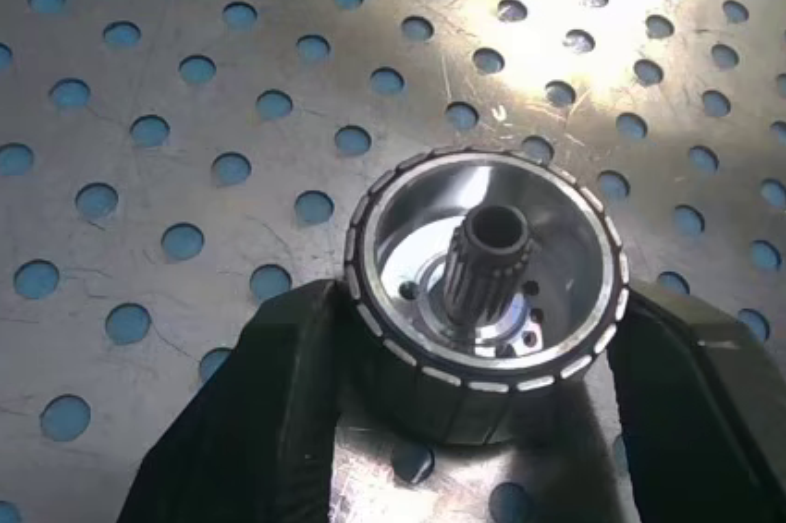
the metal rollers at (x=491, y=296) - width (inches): 0.4
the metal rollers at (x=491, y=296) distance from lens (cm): 9.5
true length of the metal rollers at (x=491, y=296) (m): 0.019
